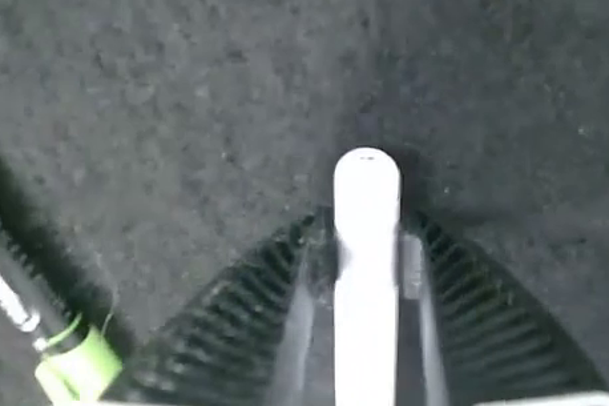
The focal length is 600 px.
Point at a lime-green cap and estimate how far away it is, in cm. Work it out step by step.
Location: (77, 374)
Opposite edges: (45, 393), (112, 351)
Apparent size = √((112 - 45)² + (393 - 351)²) = 79 px
Real size ≈ 1.9 cm
Depth = focal length · real size / apparent size = 600 · 1.9 / 79 = 14.4 cm
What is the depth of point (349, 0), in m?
0.101
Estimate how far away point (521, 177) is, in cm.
11.7
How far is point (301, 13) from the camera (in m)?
0.103
